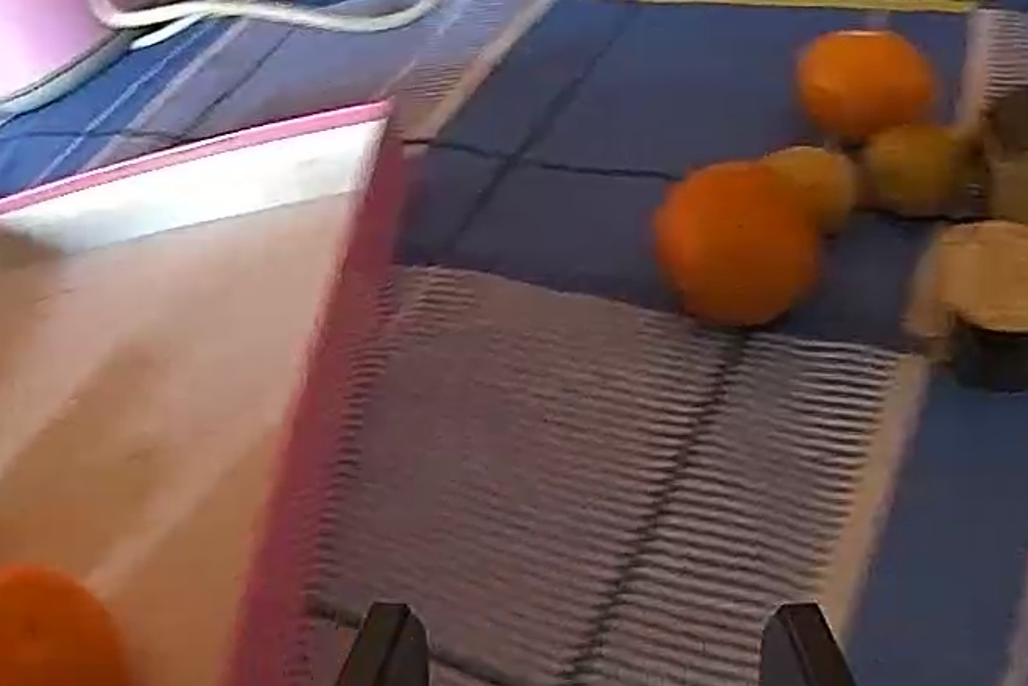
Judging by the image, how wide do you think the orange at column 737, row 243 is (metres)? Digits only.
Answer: 0.036
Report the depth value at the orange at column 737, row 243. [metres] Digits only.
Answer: 0.213
